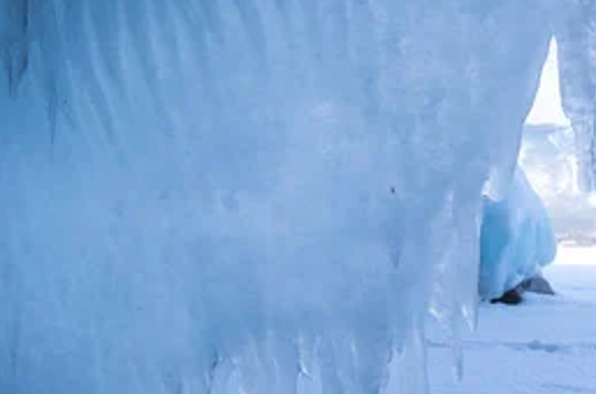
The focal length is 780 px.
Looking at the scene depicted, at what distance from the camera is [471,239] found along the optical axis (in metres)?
1.66

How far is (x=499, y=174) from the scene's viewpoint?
1580mm

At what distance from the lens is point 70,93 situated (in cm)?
195

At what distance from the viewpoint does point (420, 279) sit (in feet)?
5.46

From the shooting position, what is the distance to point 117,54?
1.86m

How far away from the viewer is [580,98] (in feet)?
4.82

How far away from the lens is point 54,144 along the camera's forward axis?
2.04 meters

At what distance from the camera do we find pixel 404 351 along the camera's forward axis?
5.92ft

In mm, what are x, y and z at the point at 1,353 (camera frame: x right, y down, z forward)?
(-848, 452, 2369)

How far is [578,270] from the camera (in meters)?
12.5

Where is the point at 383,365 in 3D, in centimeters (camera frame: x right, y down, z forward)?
(19, 37, 174)

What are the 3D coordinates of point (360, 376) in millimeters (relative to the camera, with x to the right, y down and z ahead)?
(143, 399, 1737)
